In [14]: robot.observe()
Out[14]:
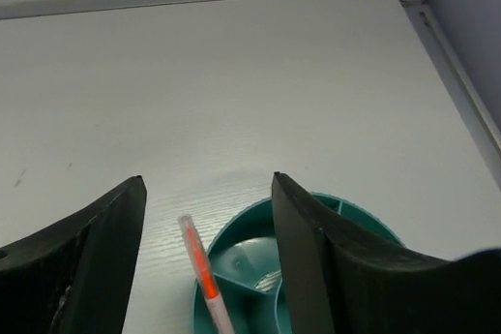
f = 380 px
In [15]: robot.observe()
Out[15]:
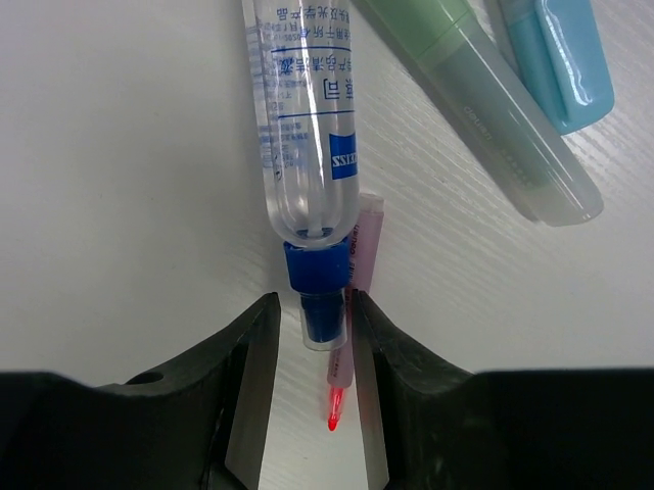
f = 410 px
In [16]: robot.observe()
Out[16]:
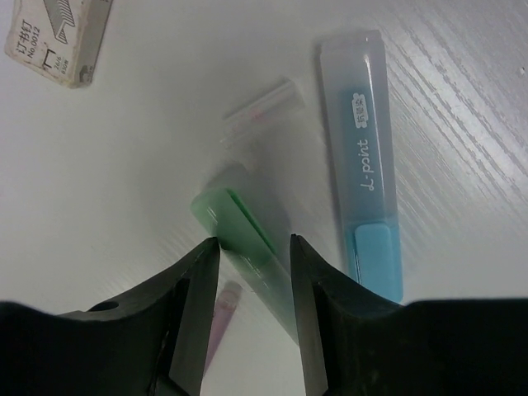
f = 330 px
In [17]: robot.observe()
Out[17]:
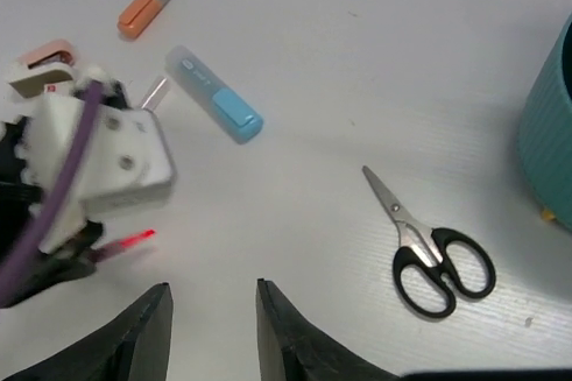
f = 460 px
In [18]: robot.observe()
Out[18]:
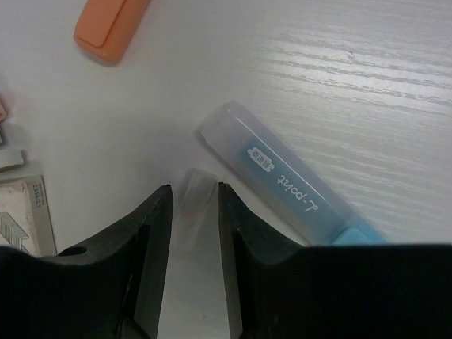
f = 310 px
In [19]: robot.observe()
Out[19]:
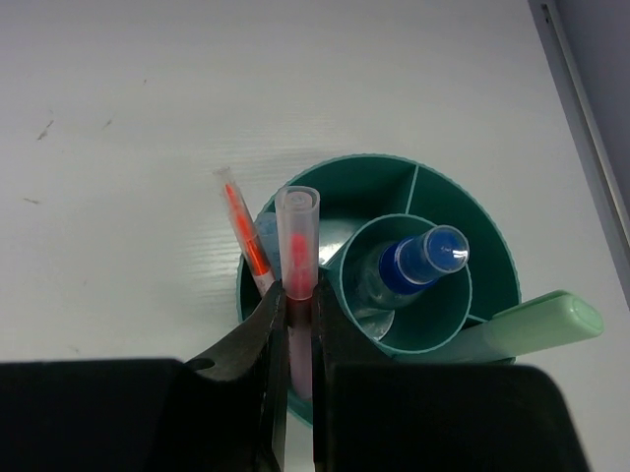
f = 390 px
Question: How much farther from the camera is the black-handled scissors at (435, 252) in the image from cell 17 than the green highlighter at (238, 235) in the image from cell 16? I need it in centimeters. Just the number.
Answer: 15.3

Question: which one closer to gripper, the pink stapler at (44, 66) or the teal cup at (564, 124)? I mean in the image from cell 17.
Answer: teal cup

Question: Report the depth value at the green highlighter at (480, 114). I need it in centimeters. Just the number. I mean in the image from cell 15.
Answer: 13.0

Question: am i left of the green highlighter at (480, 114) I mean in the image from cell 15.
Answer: yes

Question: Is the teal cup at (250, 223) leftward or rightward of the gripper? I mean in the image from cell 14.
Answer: right

